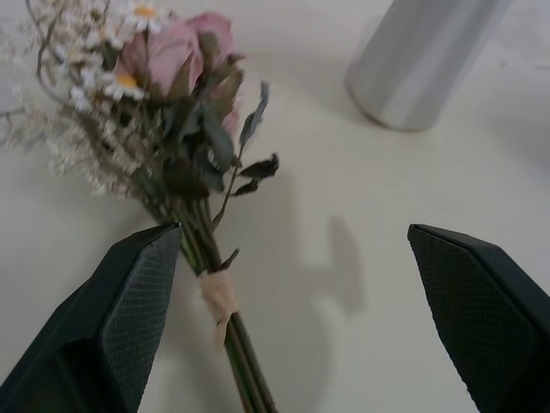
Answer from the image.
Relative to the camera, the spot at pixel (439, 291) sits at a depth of 9 centimetres.
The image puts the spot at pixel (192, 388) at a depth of 15 centimetres.
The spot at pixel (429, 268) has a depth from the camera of 9 centimetres.
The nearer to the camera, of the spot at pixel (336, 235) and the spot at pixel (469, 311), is the spot at pixel (469, 311).
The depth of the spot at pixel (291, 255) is 19 centimetres.
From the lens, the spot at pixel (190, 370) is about 15 centimetres away.
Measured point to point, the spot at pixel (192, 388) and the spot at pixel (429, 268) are 11 centimetres apart.
